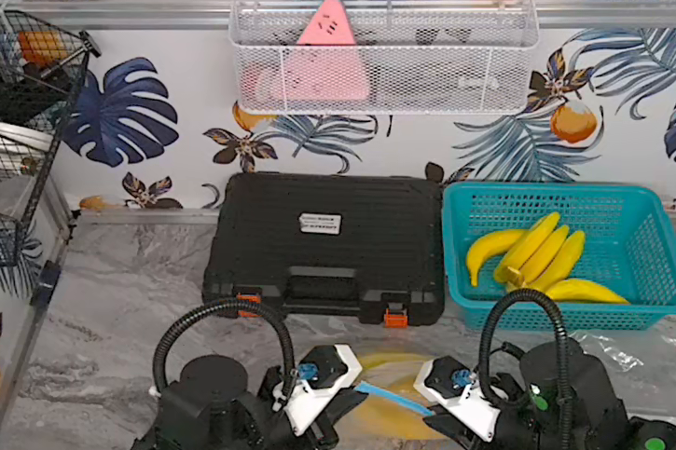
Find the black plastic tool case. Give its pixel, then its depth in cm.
(312, 246), 110.0 cm
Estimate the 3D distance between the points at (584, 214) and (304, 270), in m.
0.483
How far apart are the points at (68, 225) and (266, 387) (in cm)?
73.0
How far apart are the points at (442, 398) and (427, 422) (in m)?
0.117
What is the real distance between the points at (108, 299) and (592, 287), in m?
0.768
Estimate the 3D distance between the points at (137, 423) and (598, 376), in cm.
66.4
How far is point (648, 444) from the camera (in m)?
0.576
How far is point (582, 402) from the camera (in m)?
0.575
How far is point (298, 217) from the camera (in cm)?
113.2
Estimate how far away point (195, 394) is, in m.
0.569
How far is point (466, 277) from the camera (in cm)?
114.2
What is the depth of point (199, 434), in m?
0.571
